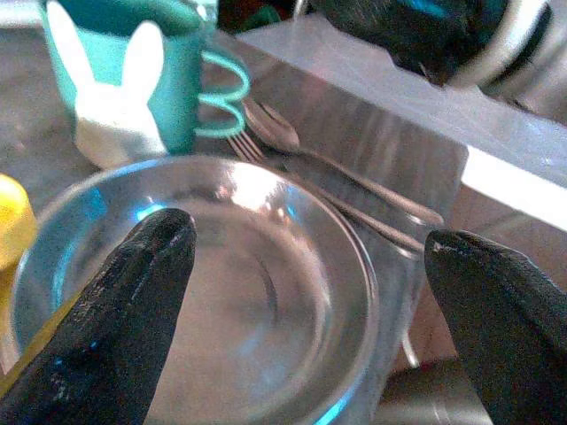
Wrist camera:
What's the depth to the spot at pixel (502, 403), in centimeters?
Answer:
6.9 cm
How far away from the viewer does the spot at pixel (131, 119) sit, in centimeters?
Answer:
19.9 cm
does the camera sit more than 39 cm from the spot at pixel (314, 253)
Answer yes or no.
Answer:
no
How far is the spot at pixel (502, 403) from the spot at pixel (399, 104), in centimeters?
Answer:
39.9 cm
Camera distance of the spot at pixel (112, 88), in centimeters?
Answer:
18.5 cm
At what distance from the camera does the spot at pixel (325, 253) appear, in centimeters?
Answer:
20.9 cm
